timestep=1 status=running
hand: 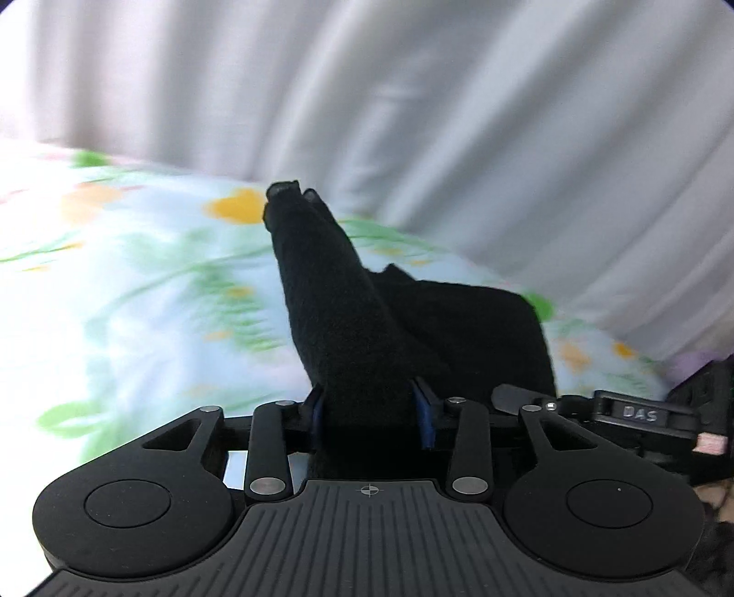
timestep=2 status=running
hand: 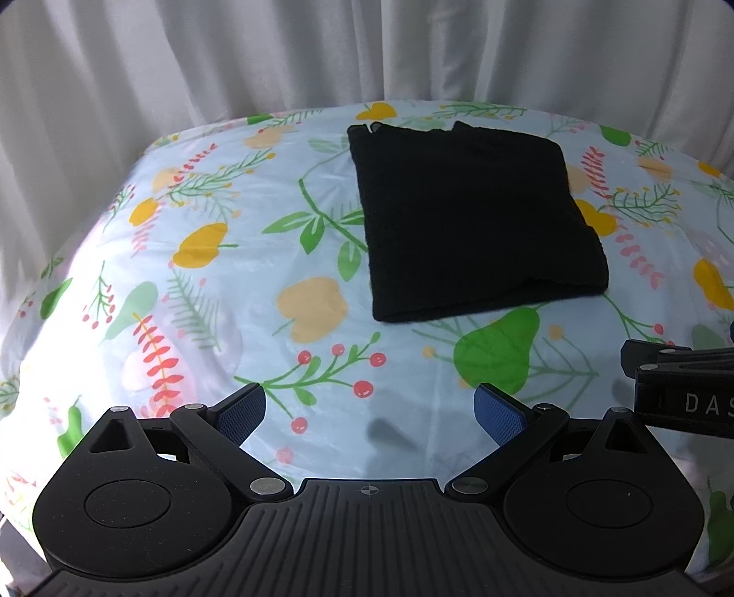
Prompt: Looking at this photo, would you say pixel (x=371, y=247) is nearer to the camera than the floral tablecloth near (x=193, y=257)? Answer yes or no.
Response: Yes

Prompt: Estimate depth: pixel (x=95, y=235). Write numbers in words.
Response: Eighteen inches

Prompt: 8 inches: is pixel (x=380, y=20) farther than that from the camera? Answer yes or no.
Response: Yes

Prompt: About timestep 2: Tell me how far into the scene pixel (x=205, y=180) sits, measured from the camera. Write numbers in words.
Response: Eighteen inches

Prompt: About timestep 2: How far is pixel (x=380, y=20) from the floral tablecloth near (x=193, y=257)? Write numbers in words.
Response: Seventeen inches

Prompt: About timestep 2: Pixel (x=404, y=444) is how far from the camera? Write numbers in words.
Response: Nine inches

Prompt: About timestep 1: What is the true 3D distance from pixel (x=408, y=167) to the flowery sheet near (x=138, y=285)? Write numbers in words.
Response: Twelve inches

